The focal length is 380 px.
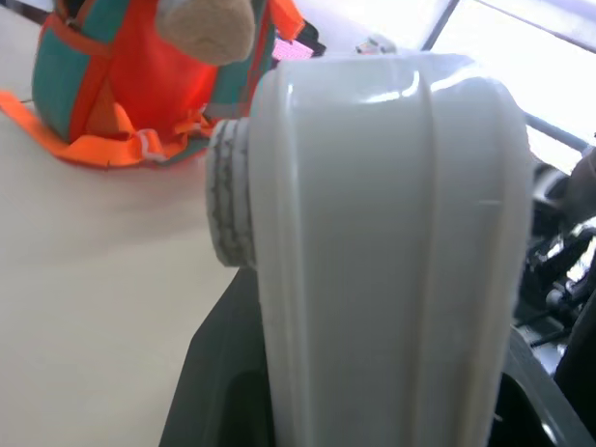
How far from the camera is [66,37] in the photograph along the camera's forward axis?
12.36 inches

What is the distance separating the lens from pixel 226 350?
0.062 metres

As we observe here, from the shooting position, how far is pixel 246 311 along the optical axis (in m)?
0.067

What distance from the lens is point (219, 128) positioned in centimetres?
6.6

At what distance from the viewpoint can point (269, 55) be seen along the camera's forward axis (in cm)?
34.7

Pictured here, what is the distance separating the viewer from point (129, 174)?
325mm

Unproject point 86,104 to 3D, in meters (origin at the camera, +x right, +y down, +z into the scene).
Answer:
(-0.186, -0.105, 0.331)

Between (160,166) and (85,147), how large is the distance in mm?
65

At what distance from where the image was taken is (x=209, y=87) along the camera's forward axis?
1.206 feet

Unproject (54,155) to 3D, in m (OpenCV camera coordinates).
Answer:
(-0.194, -0.054, 0.299)

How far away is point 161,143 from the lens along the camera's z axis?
0.367 metres

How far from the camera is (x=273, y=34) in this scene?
33.4 centimetres

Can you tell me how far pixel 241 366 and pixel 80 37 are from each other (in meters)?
0.350

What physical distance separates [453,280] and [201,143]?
1.173ft

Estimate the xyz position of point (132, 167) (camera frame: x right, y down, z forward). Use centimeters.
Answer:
(-14.7, -5.0, 33.6)

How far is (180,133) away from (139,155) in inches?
1.80
